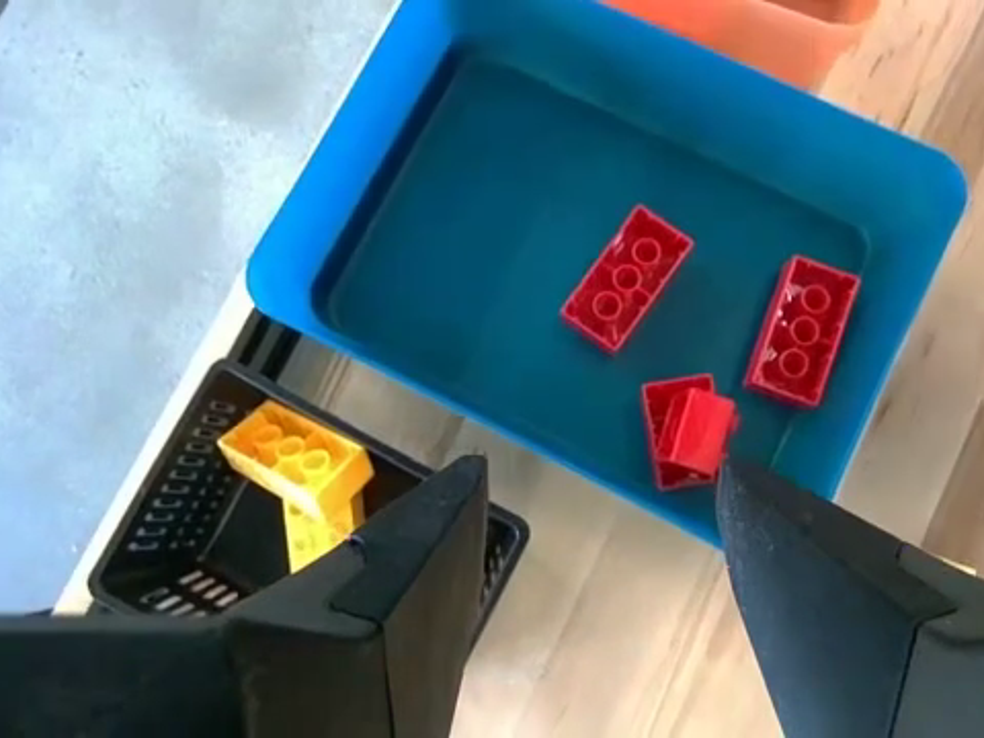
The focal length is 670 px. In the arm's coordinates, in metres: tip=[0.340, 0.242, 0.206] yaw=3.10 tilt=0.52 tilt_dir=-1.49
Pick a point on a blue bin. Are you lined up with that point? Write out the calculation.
Blue bin: at (534, 115)
Going straight down, the gripper lands at: (609, 491)
Gap right in the picture ≈ -0.036 m
Gap up in the picture ≈ 0.196 m
Picture right, in the arm's axes = (cos(yaw), sin(yaw)) = (cos(3.10), sin(3.10)) = (-0.999, 0.042)
Picture up, in the arm's axes = (-sin(yaw), cos(yaw)) = (-0.042, -0.999)
Move = gap right * picture right + gap up * picture up = -0.036 * (-0.999, 0.042) + 0.196 * (-0.042, -0.999) = (0.028, -0.197) m
Target = tip + move = (0.340, 0.242) + (0.028, -0.197) = (0.368, 0.045) m
Length of the move = sqrt(0.028^2 + (-0.197)^2) = 0.199 m
Lined up (within 0.02 m)? 0.199 >= 0.02, so no
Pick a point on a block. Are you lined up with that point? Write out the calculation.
Block: at (616, 296)
Going straight down, the gripper lands at: (609, 491)
Gap right in the picture ≈ 0.005 m
Gap up in the picture ≈ 0.091 m
Picture right, in the arm's axes = (cos(yaw), sin(yaw)) = (cos(3.10), sin(3.10)) = (-0.999, 0.042)
Picture up, in the arm's axes = (-sin(yaw), cos(yaw)) = (-0.042, -0.999)
Move = gap right * picture right + gap up * picture up = 0.005 * (-0.999, 0.042) + 0.091 * (-0.042, -0.999) = (-0.009, -0.091) m
Target = tip + move = (0.340, 0.242) + (-0.009, -0.091) = (0.331, 0.151) m
Length of the move = sqrt((-0.009)^2 + (-0.091)^2) = 0.091 m
Lined up (within 0.02 m)? 0.091 >= 0.02, so no
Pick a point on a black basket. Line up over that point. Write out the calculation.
Black basket: at (191, 556)
Going straight down, the gripper lands at: (609, 491)
Gap right in the picture ≈ -0.202 m
Gap up in the picture ≈ -0.030 m
Picture right, in the arm's axes = (cos(yaw), sin(yaw)) = (cos(3.10), sin(3.10)) = (-0.999, 0.042)
Picture up, in the arm's axes = (-sin(yaw), cos(yaw)) = (-0.042, -0.999)
Move = gap right * picture right + gap up * picture up = -0.202 * (-0.999, 0.042) + (-0.030) * (-0.042, -0.999) = (0.203, 0.021) m
Target = tip + move = (0.340, 0.242) + (0.203, 0.021) = (0.543, 0.263) m
Length of the move = sqrt(0.203^2 + 0.021^2) = 0.204 m
Already lined up (within 0.02 m)? 0.204 >= 0.02, so no
